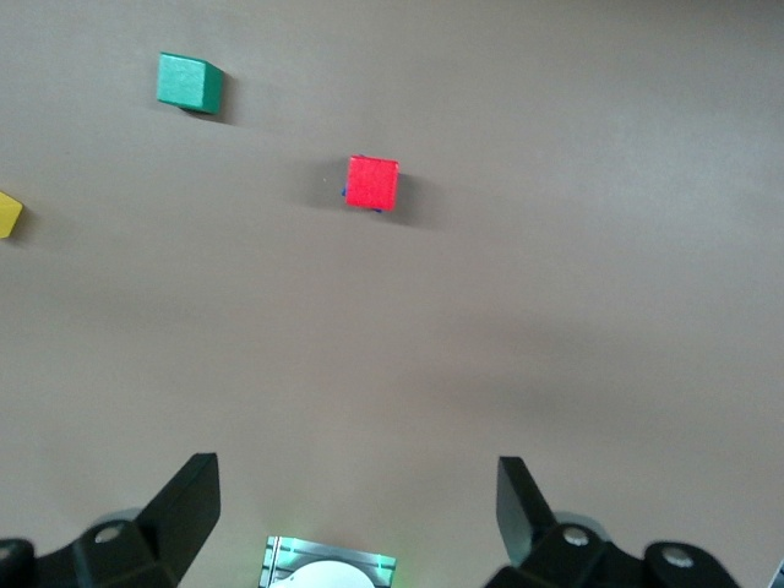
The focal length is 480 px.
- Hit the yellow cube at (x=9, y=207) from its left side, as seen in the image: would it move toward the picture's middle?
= yes
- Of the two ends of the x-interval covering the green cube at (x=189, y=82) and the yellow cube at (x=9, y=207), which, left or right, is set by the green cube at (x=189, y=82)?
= right
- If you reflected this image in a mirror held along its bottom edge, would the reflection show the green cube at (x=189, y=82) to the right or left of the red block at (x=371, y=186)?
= left
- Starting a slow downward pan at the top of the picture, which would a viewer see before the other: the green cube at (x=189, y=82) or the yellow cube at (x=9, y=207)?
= the green cube
